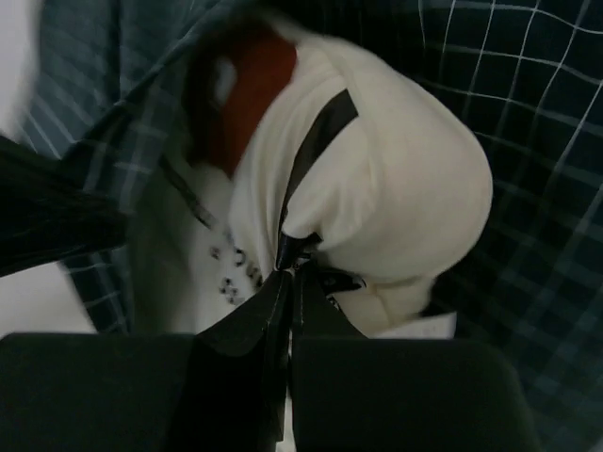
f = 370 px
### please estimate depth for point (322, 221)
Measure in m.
0.127 m

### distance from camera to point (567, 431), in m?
0.150 m

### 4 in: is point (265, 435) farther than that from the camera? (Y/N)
N

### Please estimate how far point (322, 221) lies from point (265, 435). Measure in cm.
7.1 cm

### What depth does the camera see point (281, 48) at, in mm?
139 mm

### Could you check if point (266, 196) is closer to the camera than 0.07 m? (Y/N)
N

